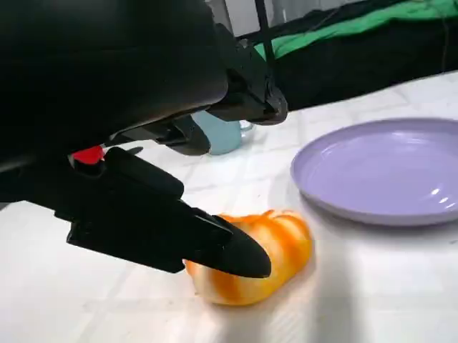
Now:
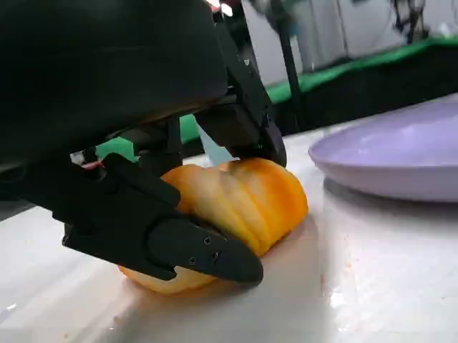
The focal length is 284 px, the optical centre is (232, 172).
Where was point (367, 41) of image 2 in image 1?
out of view
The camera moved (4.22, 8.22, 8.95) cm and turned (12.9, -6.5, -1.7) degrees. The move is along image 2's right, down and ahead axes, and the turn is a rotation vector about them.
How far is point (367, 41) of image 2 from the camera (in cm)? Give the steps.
Same point in image 1: out of view, so can't triangulate
Depth by eye: about 147.9 cm
